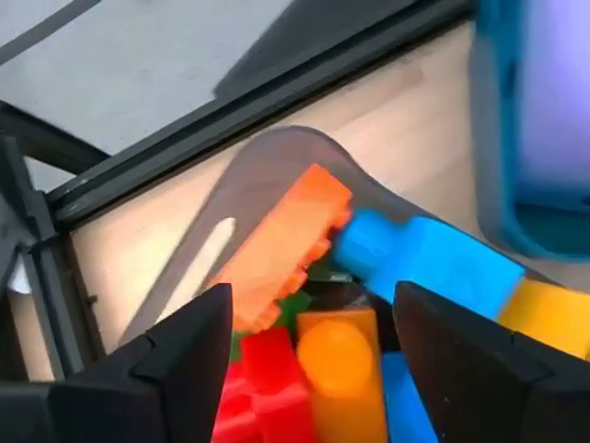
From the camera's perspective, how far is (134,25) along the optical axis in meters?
1.263

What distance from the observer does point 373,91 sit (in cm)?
21.0

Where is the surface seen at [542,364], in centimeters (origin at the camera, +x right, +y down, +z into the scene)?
(3.9, 2.2, 6.4)

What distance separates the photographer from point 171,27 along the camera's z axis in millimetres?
1228

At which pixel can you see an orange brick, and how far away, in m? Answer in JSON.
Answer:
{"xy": [289, 240], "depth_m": 0.140}

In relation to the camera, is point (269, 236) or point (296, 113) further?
point (296, 113)

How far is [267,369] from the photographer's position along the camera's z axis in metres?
0.136

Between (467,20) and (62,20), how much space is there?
1.567 metres

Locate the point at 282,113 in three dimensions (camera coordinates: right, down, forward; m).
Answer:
(-0.007, -0.057, 0.213)

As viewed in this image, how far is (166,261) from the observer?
218mm

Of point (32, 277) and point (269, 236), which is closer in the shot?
point (269, 236)

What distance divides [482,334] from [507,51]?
0.104m

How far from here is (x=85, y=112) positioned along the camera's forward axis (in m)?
1.247

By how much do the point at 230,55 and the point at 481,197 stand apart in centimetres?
112.8

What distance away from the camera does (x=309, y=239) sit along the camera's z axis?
0.457 ft

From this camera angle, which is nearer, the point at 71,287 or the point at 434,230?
the point at 434,230

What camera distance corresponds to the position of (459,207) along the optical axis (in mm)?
193

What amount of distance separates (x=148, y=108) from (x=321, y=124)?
1127 millimetres
